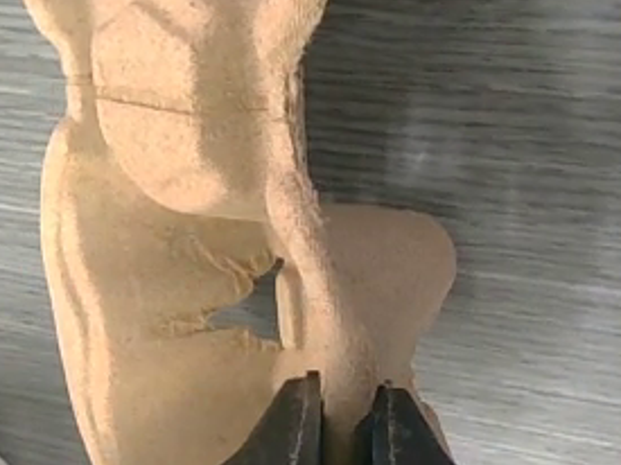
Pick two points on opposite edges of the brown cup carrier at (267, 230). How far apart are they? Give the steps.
True size ≈ 8.6 cm
Endpoints: (44, 230), (443, 230)
Size in pixels = 443 − 44 = 399 px
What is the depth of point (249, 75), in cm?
13.5
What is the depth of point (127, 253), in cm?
17.3
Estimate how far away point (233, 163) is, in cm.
14.0
